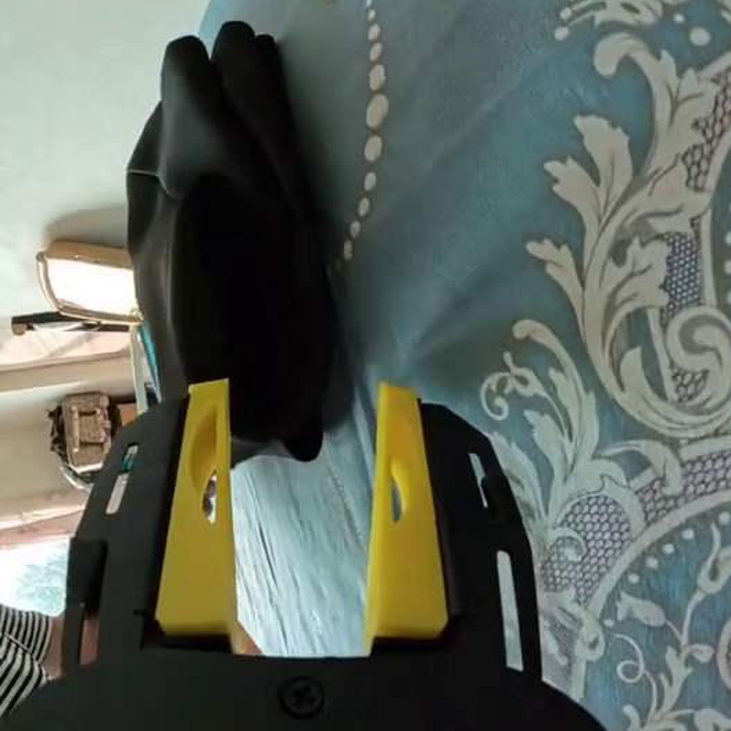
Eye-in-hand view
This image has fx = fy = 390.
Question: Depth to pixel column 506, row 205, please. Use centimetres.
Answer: 12.2 cm

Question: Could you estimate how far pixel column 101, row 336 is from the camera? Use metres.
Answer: 1.508 m

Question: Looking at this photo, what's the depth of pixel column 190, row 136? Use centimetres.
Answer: 22.8 cm

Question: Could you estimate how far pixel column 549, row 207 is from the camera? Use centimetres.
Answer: 10.8 cm

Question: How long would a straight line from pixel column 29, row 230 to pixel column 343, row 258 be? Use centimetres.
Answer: 91.0 cm

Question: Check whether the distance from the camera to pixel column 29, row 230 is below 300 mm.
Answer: no

